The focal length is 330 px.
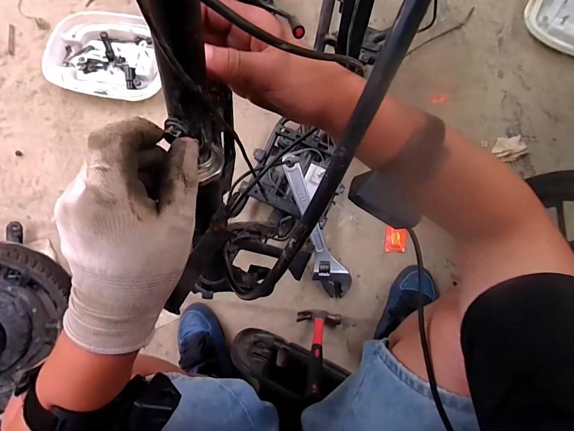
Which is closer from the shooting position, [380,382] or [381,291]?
[380,382]

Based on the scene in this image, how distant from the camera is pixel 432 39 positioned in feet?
3.551

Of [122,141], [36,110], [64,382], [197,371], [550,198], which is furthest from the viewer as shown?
[36,110]

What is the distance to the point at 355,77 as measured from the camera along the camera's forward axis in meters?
0.261

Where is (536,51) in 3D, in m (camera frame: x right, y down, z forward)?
(0.875, -0.574, 1.140)

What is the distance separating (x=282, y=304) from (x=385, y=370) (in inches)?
18.66

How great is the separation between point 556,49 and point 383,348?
1.359 meters

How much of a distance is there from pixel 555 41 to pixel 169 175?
1.525 m

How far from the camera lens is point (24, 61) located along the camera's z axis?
108.1cm

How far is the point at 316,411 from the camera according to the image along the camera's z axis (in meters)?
0.526

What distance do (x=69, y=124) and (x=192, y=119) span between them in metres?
1.022

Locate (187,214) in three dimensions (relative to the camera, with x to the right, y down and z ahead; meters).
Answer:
(-0.068, -0.001, 0.220)

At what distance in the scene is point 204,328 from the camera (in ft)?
2.543

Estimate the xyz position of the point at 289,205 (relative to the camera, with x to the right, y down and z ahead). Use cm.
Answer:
(0.5, -2.6, 82.7)

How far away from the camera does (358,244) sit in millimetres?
906

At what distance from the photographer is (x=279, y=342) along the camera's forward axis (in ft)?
2.623

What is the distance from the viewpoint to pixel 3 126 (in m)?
1.016

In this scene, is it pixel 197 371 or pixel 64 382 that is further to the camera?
pixel 197 371

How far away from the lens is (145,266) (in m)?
0.204

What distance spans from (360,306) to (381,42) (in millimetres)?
727

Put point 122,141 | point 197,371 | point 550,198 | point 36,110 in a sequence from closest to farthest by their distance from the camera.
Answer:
point 122,141, point 197,371, point 550,198, point 36,110

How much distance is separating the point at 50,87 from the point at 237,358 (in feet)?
3.454
